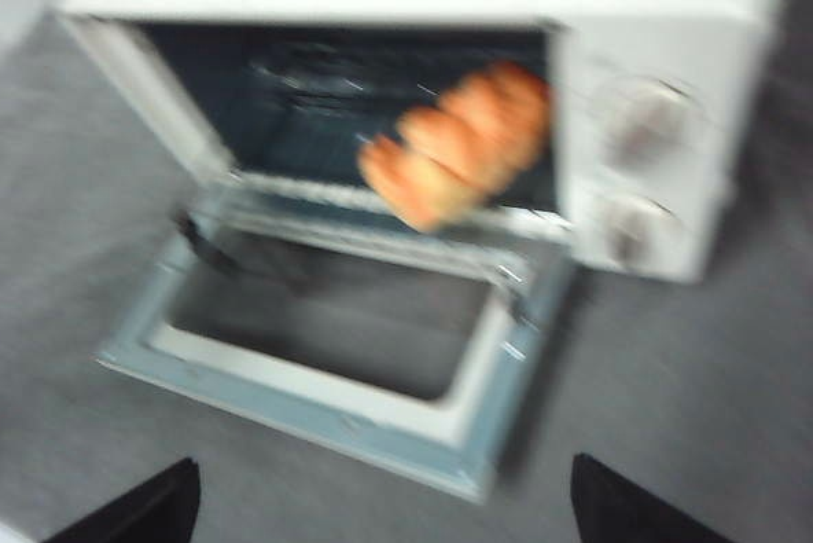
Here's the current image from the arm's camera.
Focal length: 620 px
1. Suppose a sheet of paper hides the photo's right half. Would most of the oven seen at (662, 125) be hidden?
yes
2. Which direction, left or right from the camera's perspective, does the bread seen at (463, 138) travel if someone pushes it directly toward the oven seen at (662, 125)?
right
